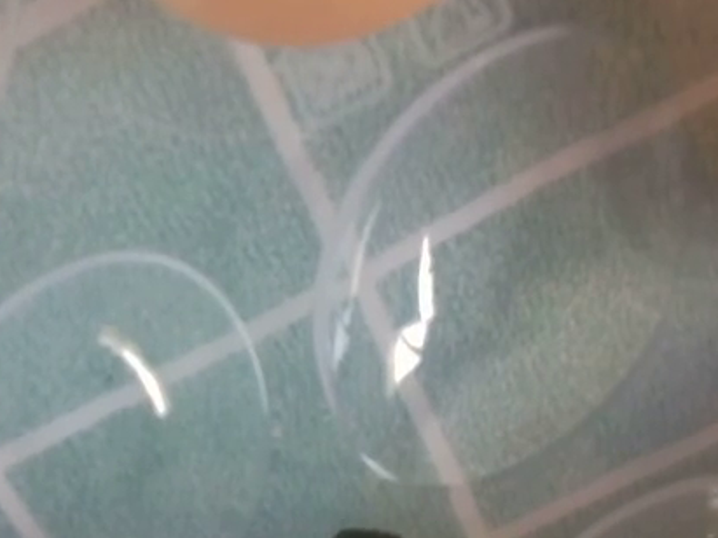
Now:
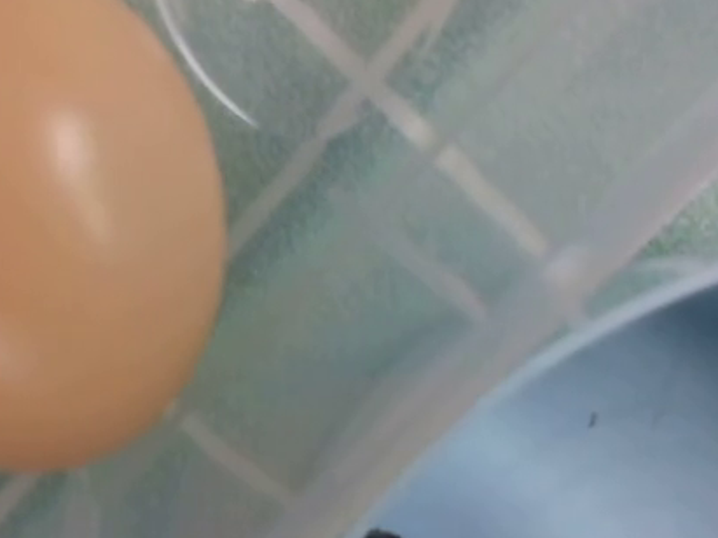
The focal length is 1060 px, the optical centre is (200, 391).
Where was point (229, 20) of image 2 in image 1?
out of view
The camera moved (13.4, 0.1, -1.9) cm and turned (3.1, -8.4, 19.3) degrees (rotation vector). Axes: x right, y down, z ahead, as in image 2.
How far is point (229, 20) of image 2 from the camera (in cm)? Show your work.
In image 1: out of view, so can't triangulate
Depth: about 14.5 cm
